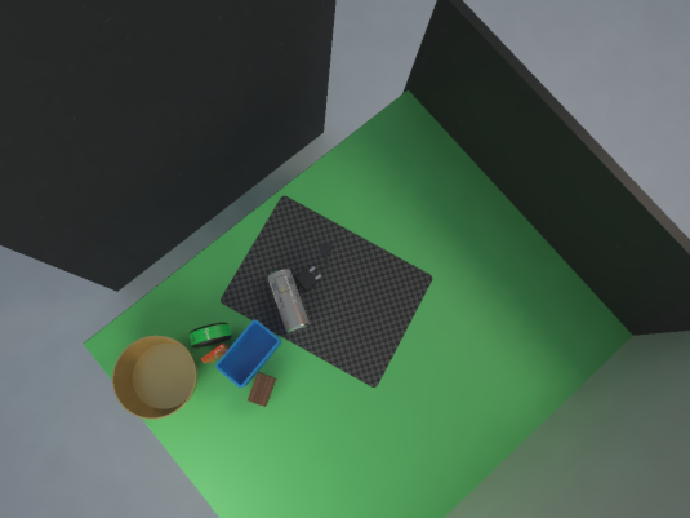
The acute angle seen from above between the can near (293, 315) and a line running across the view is 70°.
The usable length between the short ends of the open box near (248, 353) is 0.118 m.
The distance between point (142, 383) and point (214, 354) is 0.192 m.
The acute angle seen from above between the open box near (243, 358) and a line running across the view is 51°.
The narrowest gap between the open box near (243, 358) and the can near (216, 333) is 0.016 m.
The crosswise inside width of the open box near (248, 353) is 0.063 m.
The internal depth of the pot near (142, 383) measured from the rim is 0.075 m.
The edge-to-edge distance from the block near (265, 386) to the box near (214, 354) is 0.081 m.
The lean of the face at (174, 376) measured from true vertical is 90°.
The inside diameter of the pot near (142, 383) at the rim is 0.159 m.
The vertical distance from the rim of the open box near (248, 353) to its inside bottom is 0.062 m.
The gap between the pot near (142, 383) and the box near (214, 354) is 0.016 m.
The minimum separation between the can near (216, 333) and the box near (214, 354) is 0.010 m.
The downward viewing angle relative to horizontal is 76°.
